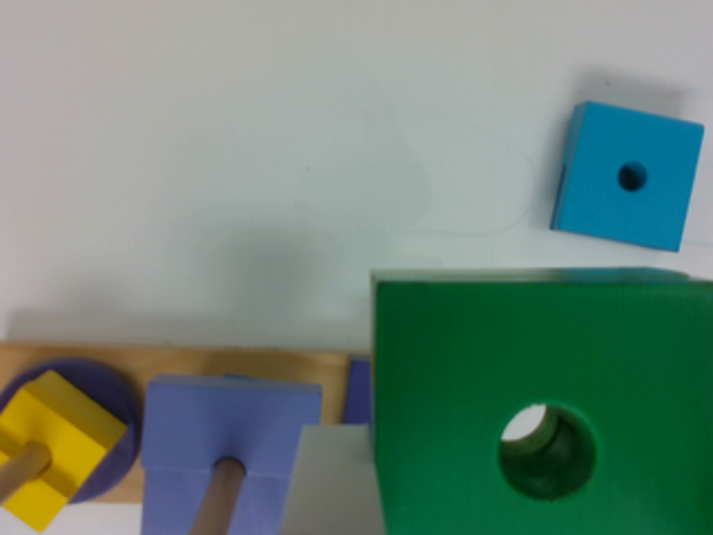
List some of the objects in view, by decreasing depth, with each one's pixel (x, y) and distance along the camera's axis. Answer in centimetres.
1. blue block: [629, 177]; 38.7 cm
2. wooden peg board: [139, 366]; 37.4 cm
3. blue block: [359, 386]; 36.0 cm
4. purple round disc: [96, 380]; 35.5 cm
5. yellow block: [79, 433]; 32.4 cm
6. blue block: [192, 424]; 30.4 cm

